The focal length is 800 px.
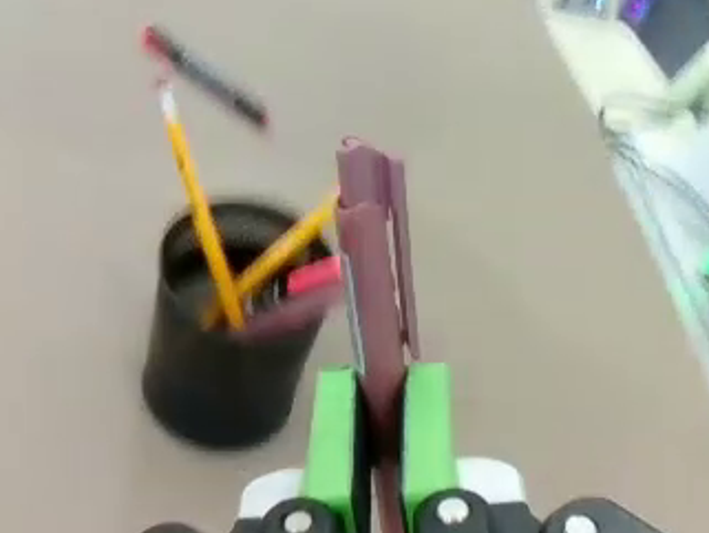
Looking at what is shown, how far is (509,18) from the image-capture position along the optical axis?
0.81 m

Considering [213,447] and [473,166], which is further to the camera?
[473,166]

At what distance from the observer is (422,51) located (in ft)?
2.33

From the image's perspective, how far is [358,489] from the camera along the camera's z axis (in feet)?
0.41

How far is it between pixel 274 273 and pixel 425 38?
16.25 inches

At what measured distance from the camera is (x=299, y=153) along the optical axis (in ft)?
1.88

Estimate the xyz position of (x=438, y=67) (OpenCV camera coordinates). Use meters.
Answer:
(0.075, -0.179, 0.705)

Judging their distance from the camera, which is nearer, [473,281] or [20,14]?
[473,281]

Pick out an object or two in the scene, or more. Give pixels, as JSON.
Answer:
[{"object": "black mesh holder", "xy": [224, 359]}]

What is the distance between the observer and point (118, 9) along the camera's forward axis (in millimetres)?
627

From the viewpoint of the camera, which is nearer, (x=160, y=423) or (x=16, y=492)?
(x=16, y=492)

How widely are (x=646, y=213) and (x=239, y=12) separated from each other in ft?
1.70

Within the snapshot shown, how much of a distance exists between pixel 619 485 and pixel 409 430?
1.243 ft

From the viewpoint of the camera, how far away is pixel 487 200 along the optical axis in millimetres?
599

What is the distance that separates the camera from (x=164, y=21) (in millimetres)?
635

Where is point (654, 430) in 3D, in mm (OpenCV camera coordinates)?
(194, 109, 493)

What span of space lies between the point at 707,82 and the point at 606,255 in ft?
1.88

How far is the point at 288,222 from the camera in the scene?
0.39 metres
